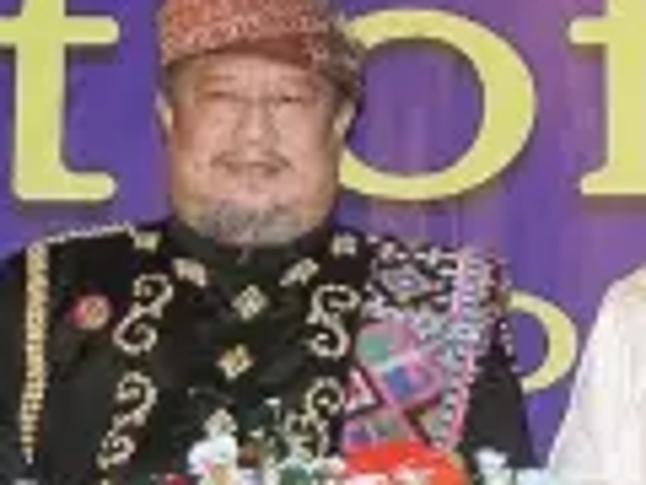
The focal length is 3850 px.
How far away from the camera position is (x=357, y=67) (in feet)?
15.1

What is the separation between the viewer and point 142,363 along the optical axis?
14.5 feet

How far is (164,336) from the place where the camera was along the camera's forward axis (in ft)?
14.6

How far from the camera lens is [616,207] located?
5193 mm

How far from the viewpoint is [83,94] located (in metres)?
5.29

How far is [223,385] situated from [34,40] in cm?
103

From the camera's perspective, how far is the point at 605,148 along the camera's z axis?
205 inches

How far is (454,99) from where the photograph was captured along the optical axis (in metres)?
5.24

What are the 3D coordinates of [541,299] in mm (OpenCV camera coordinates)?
(294, 76, 5184)

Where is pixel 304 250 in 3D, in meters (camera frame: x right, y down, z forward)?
(-0.02, 0.01, 4.53)

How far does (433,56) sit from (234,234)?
820 mm

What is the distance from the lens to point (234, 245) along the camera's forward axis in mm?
4519

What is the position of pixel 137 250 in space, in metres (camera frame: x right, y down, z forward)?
(-0.22, 0.01, 4.56)

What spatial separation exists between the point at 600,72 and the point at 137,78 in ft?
2.08

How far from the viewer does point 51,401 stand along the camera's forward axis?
4.43 m
